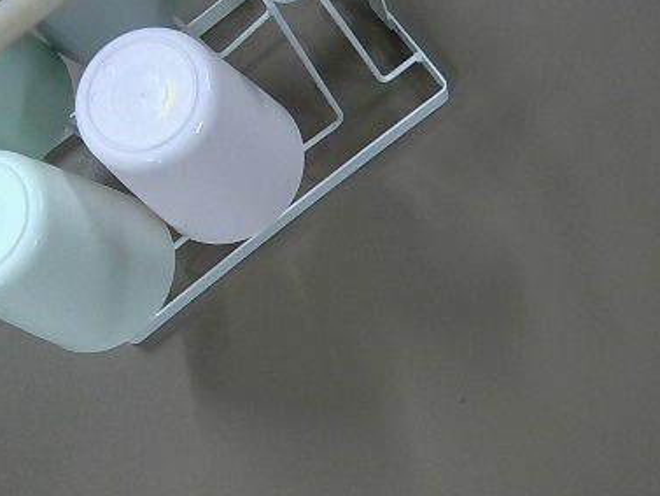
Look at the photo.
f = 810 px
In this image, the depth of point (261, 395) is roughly 44.0 cm.
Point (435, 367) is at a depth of 42.2 cm.
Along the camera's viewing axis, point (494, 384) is 41.3 cm out.
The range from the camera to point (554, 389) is 40.6 cm.
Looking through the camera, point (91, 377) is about 46.3 cm away.
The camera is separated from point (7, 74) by 37.2 cm.
